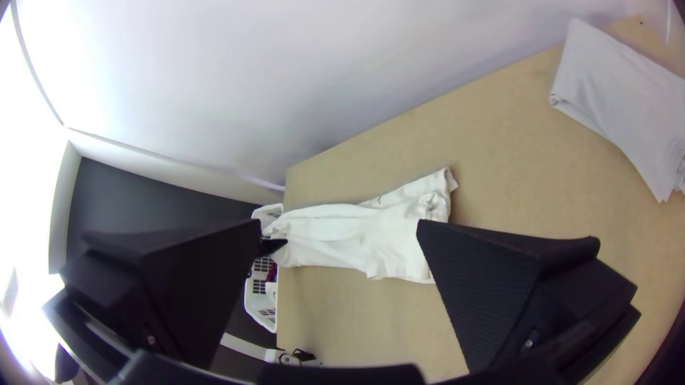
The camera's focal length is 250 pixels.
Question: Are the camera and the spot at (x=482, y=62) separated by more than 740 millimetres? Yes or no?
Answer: No.

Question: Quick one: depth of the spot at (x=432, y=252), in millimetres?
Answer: The camera sees the spot at (x=432, y=252) at a depth of 91 millimetres.

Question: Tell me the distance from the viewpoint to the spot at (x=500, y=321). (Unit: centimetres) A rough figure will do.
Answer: In this image, the depth of the spot at (x=500, y=321) is roughly 5 centimetres.

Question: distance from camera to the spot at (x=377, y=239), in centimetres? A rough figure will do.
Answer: Measured from the camera, the spot at (x=377, y=239) is 51 centimetres away.

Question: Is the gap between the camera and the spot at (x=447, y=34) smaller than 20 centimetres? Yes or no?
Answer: No.

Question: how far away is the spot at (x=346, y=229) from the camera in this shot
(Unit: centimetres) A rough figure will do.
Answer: The distance between the lens and the spot at (x=346, y=229) is 59 centimetres.

